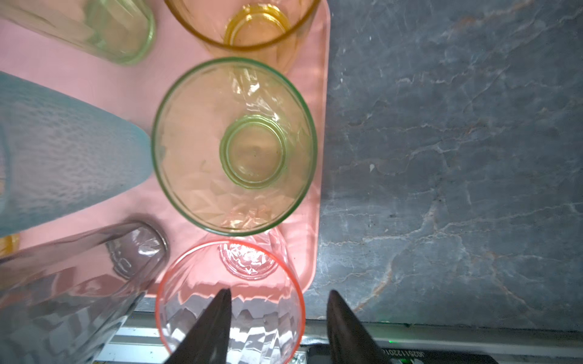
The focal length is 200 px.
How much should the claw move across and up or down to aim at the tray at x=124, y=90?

left 0.139 m, then up 0.074 m

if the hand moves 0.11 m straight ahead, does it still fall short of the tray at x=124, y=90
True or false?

true

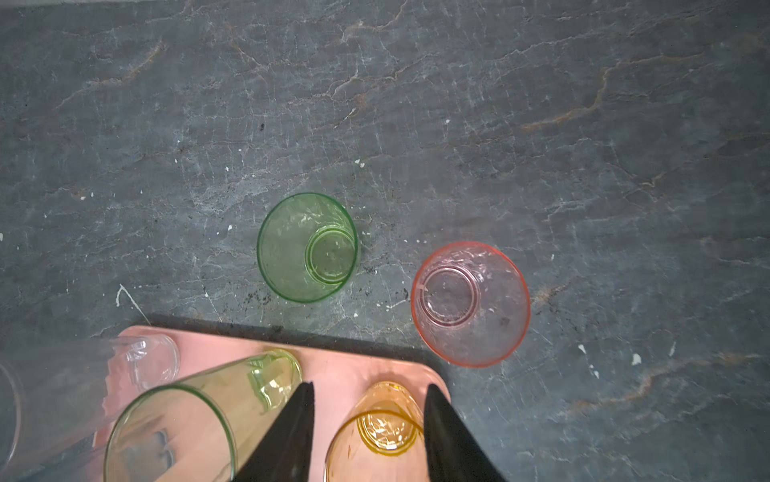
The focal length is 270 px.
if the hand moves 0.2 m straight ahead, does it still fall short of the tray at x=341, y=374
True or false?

false

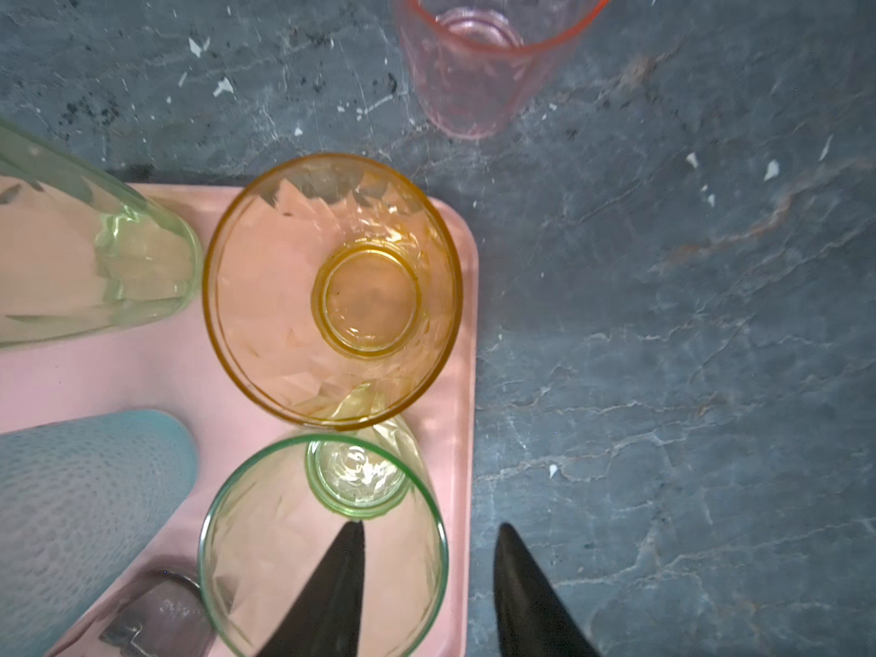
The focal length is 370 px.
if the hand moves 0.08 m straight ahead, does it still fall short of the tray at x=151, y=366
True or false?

true

